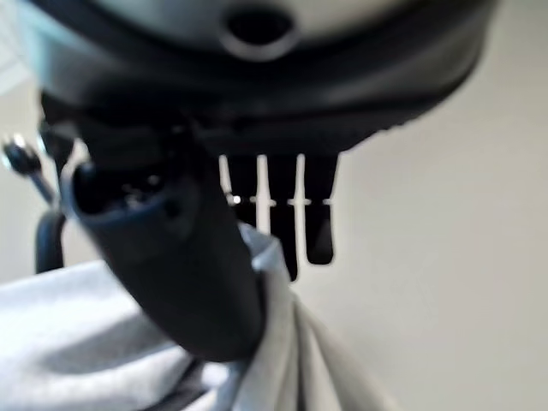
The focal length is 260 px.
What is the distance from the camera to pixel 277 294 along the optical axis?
8.9 centimetres

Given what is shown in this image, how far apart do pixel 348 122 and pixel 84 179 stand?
6.0 cm

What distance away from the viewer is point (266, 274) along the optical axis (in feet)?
0.304

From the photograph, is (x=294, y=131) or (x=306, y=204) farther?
(x=306, y=204)

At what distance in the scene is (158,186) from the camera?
57mm

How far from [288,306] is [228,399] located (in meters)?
0.032

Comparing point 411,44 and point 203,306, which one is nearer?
point 411,44

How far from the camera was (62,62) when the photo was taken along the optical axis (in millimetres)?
45

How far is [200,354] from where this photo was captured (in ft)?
0.258

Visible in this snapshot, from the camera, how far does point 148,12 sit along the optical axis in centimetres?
4.0

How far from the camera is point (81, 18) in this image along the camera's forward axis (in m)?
0.040

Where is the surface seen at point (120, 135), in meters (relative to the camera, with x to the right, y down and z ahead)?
(-0.031, -0.016, 0.052)

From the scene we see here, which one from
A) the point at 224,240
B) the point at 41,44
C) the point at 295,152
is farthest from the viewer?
the point at 295,152

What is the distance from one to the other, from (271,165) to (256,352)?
89mm

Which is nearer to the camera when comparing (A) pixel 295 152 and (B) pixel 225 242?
(B) pixel 225 242

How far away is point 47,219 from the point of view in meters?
0.244

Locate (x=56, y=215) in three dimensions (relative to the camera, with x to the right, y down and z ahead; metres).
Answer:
(-0.209, 0.001, 0.249)

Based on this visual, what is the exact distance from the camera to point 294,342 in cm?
8.3

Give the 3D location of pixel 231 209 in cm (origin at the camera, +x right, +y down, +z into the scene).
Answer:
(-1.1, -0.1, 7.0)

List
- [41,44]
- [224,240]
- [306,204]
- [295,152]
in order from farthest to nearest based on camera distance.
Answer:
[306,204] > [295,152] > [224,240] > [41,44]

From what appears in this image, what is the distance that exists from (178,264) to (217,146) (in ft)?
0.105

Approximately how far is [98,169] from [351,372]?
0.115 m

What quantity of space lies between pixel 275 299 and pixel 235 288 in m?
0.024
